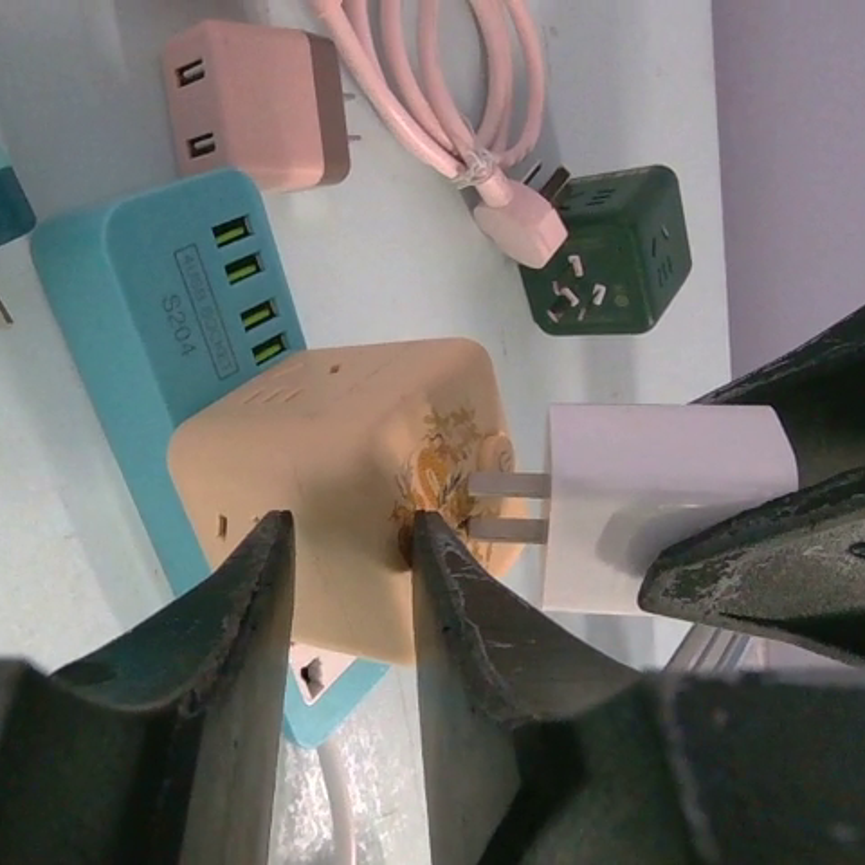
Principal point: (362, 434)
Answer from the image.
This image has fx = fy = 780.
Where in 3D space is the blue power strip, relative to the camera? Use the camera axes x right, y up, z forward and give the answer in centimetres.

(-4.6, 3.9, 17.4)

